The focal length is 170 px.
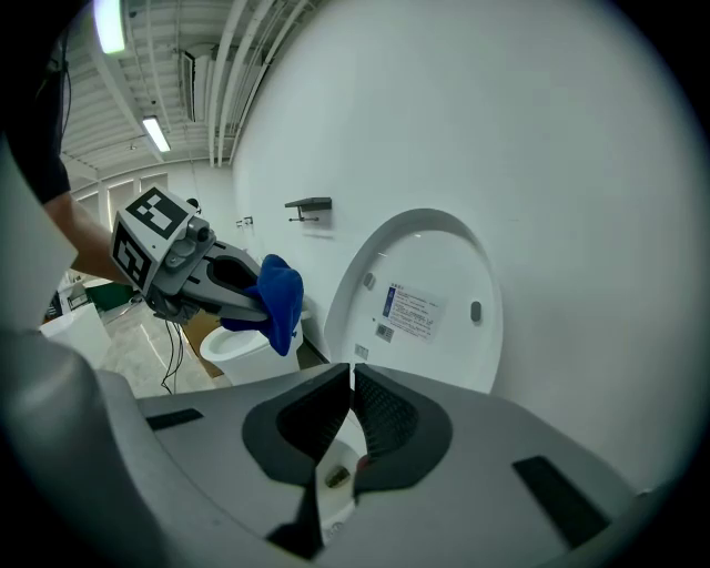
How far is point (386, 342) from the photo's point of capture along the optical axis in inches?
17.05

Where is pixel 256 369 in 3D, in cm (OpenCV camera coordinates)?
(-54.8, 49.8, 80.7)

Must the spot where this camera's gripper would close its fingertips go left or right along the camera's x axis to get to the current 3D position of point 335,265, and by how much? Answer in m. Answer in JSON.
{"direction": "left", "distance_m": 0.076}

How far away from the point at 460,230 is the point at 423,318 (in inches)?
8.14

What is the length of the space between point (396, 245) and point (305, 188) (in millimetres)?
661

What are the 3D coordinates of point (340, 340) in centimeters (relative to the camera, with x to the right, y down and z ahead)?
(-4.5, 18.6, 51.7)

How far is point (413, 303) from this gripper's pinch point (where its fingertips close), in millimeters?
309

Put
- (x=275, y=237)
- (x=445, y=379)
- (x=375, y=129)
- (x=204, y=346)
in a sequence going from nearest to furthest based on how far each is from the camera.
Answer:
(x=445, y=379) < (x=375, y=129) < (x=204, y=346) < (x=275, y=237)

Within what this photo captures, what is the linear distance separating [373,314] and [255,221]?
1.995 meters

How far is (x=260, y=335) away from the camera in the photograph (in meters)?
0.848

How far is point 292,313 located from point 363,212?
47.7 cm

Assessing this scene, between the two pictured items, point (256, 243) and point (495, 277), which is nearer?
point (495, 277)

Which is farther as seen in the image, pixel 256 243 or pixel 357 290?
pixel 256 243

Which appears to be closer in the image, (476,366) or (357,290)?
(476,366)

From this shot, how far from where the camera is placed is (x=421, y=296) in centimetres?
36.6

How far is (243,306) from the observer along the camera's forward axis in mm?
158

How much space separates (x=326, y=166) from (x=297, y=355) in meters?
1.268

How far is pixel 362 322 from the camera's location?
480mm

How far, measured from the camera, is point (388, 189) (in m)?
0.454

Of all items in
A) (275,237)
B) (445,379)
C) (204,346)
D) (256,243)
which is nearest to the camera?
(445,379)

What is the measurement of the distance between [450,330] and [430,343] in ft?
0.190

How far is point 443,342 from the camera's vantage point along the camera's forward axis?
0.332m

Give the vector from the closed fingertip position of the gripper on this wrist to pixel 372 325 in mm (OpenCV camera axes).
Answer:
(57, 70, 353)

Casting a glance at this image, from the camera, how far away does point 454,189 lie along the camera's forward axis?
1.062ft

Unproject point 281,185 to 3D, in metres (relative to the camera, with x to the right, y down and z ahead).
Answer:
(-0.507, -0.669, 1.024)

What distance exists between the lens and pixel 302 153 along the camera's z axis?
2.455 ft

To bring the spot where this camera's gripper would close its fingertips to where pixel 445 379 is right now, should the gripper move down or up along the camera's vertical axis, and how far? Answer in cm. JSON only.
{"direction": "down", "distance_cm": 17.2}
